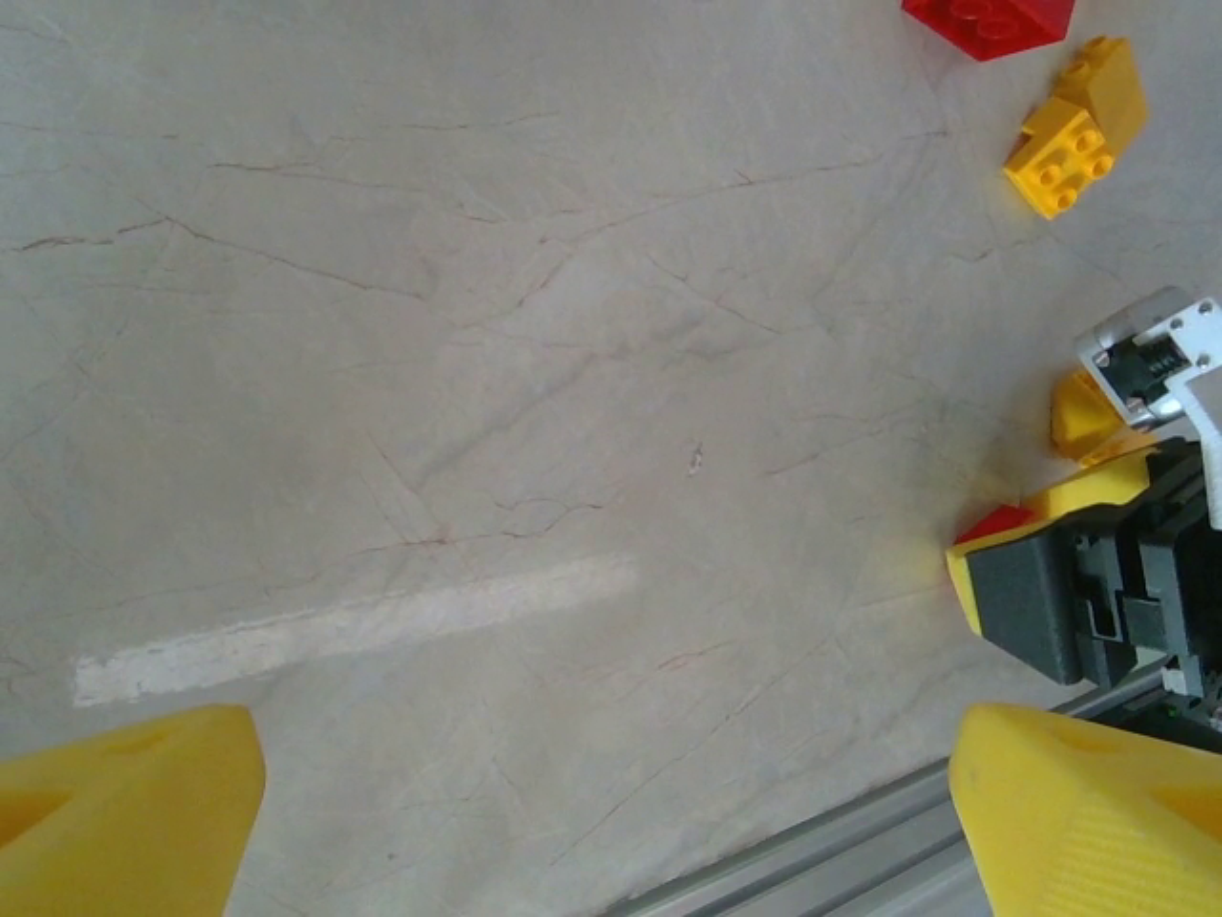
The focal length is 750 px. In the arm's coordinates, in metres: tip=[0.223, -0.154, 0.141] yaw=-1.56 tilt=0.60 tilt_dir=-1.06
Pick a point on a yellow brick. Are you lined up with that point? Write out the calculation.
Yellow brick: pixel (1062, 153)
Going straight down, the gripper lands at: (358, 521)
Error right in the image: about 0.269 m
Error up in the image: about 0.116 m
Image right, in the arm's axes = (cos(yaw), sin(yaw)) = (cos(-1.56), sin(-1.56)) = (0.011, -1.000)
Image up, in the arm's axes = (-sin(yaw), cos(yaw)) = (1.000, 0.011)
Move = error right * image right + error up * image up = 0.269 * (0.011, -1.000) + 0.116 * (1.000, 0.011) = (0.119, -0.268) m
New position = tip + move = (0.223, -0.154) + (0.119, -0.268) = (0.342, -0.422) m
Distance to move = sqrt(0.119^2 + (-0.268)^2) = 0.293 m
Lined up (within 0.02 m)? 0.293 >= 0.02, so no
